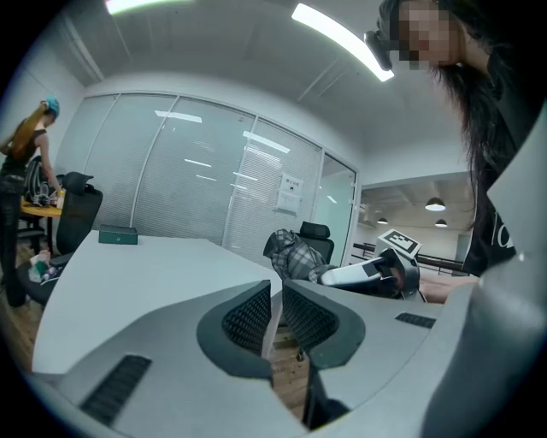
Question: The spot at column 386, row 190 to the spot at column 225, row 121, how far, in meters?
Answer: 3.00 m.

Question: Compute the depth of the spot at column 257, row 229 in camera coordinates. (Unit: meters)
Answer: 1.50 m.

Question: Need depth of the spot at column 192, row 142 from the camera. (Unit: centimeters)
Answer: 119 cm.

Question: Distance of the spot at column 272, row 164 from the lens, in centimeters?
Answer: 154 cm.

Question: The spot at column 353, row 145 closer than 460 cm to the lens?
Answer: Yes.

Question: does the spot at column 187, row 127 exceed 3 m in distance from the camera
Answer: No.

